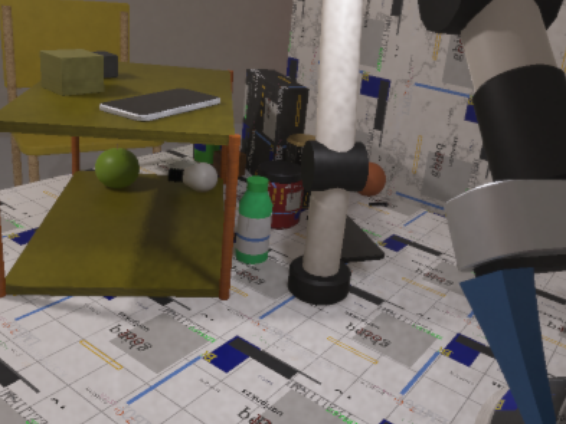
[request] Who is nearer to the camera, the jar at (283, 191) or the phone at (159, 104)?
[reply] the phone
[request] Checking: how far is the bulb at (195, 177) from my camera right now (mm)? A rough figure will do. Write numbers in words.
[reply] nine hundred ninety-five millimetres
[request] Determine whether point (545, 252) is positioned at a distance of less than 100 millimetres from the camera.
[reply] no
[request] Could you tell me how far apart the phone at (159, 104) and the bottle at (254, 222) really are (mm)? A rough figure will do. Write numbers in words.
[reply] two hundred five millimetres
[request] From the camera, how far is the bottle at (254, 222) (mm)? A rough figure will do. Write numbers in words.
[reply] eight hundred seven millimetres
